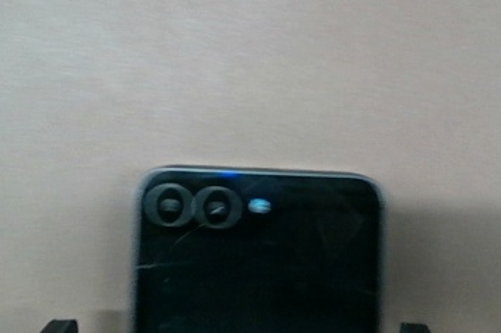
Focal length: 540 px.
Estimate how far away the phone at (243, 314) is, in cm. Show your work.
True size: about 6.9 cm
Edge pixels: (134, 310), (377, 320)
Size in the image = sqrt((377 - 134)^2 + (320 - 310)^2) = 243 px
Distance from the camera = focal length * true size / size in the image = 540 * 6.9 / 243 = 15.3 cm
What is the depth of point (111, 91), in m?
0.166
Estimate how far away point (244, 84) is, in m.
0.168
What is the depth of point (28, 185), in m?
0.165
